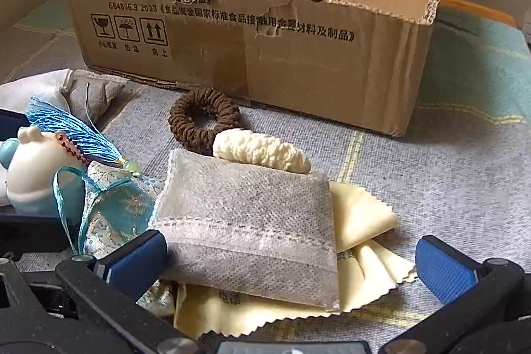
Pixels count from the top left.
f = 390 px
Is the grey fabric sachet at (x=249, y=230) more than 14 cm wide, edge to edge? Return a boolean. False
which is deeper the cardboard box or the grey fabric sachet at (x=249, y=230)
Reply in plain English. Of the cardboard box and the grey fabric sachet at (x=249, y=230), the camera is farther from the cardboard box.
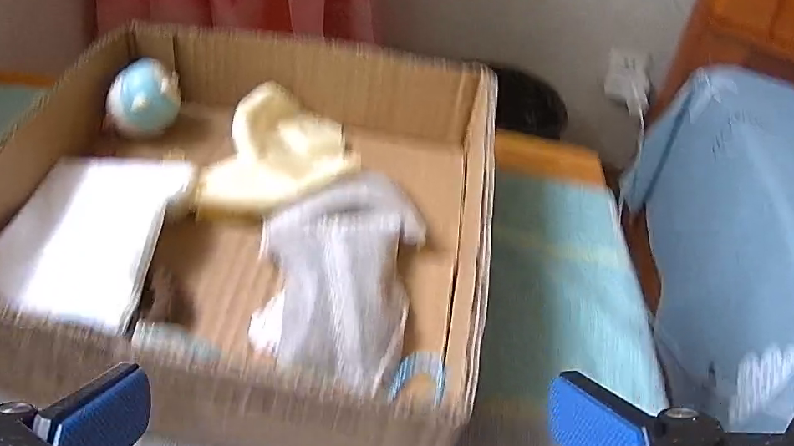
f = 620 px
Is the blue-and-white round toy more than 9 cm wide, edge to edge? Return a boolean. False
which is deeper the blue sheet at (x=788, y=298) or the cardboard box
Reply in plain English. Of the blue sheet at (x=788, y=298) and the cardboard box, the camera is farther from the blue sheet.
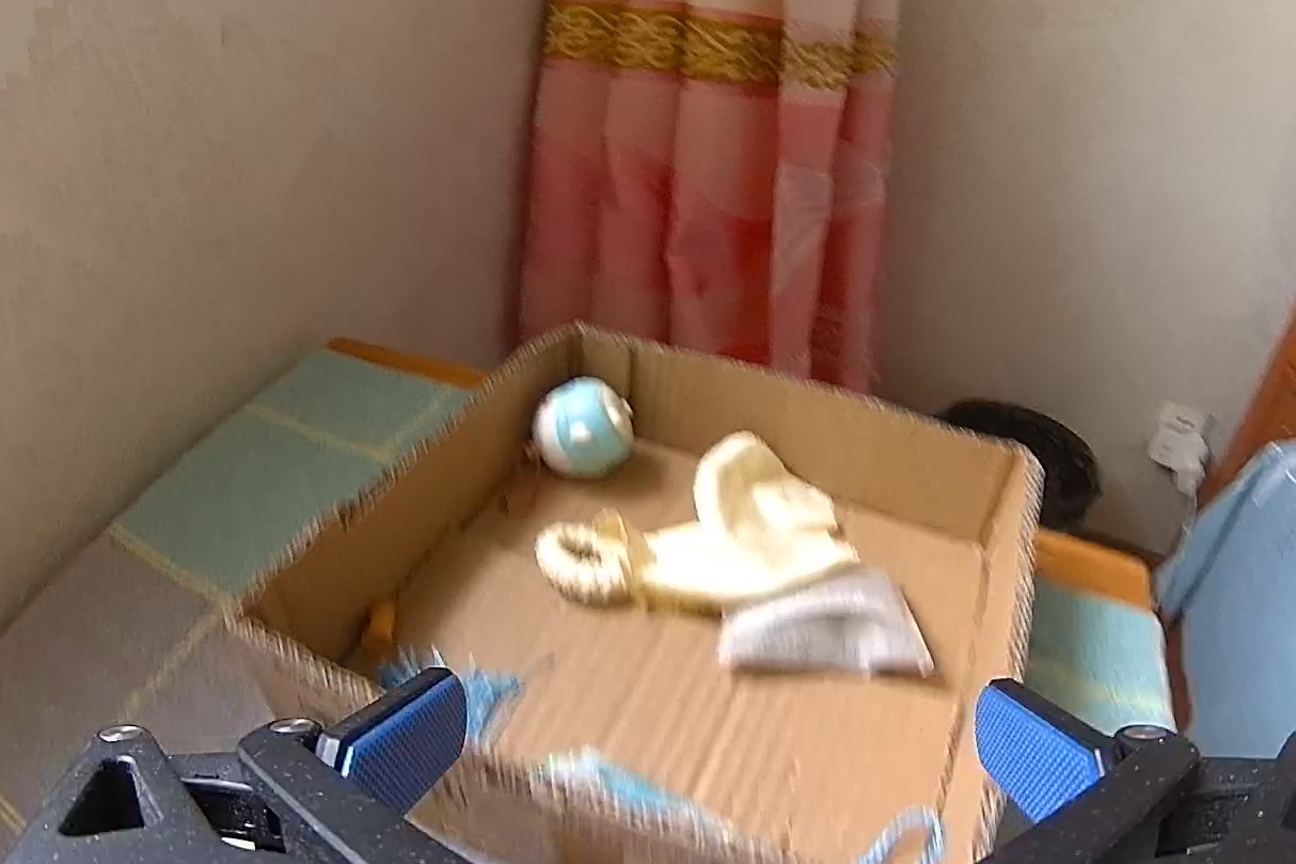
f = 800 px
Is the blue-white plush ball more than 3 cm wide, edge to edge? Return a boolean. True
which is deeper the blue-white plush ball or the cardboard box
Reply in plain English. Of the blue-white plush ball and the cardboard box, the camera is farther from the blue-white plush ball.
